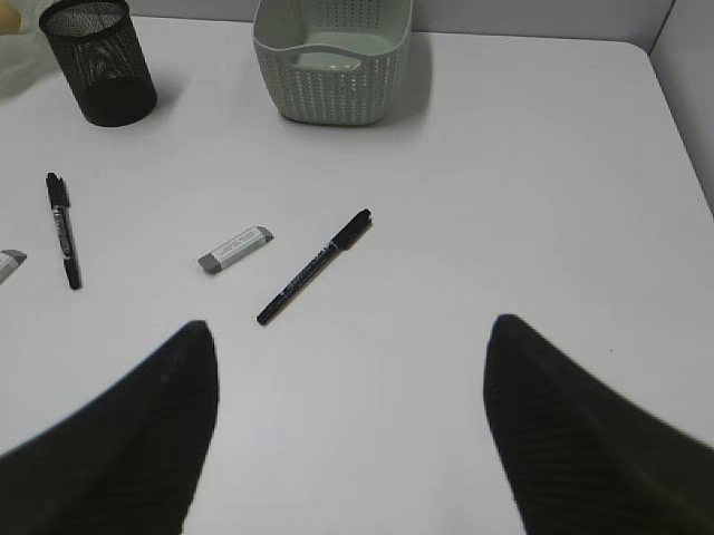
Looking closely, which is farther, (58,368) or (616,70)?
(616,70)

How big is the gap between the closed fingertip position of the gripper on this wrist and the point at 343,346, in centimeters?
28.7

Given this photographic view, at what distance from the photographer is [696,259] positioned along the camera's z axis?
0.454m

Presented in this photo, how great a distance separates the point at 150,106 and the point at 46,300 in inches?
9.37

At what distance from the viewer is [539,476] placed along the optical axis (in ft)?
0.309

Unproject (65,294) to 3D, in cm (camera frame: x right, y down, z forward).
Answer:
(-23.1, 3.8, 43.5)

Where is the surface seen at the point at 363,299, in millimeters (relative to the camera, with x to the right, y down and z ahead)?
(3, 41, 430)

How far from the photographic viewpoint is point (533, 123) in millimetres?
564

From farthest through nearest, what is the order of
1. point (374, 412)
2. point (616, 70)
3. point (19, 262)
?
point (616, 70) > point (19, 262) > point (374, 412)

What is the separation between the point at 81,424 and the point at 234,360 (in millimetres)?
327

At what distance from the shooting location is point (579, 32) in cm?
65.9

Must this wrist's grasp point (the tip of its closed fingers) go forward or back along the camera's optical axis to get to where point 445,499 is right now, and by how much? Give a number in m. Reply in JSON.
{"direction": "forward", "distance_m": 0.217}

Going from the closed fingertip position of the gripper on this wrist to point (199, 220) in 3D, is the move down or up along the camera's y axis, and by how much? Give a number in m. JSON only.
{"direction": "up", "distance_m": 0.049}

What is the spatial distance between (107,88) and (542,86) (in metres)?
0.449

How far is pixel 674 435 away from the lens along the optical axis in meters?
0.076

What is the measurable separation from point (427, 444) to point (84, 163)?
0.410m

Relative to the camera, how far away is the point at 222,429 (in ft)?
1.201

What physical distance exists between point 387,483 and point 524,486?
0.869 ft

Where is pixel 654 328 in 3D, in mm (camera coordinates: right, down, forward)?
(221, 61, 413)

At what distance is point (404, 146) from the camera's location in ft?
1.780

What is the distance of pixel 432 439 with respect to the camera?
361 mm

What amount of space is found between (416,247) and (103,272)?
258 mm

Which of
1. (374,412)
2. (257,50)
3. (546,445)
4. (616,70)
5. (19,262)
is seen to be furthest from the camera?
(616,70)

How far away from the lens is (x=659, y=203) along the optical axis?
19.39 inches

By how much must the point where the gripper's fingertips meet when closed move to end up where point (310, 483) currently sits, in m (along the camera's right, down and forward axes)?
(-0.029, 0.123, 0.223)
